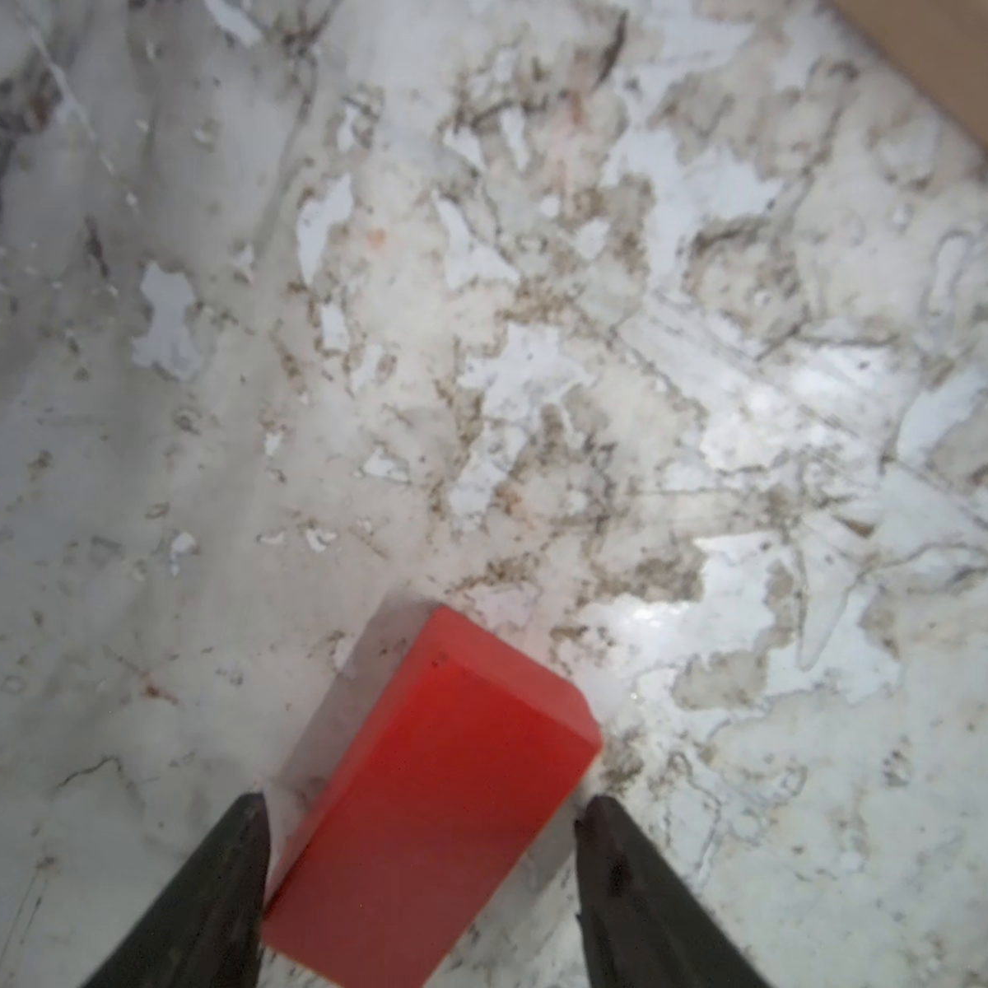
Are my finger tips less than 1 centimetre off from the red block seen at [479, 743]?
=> no
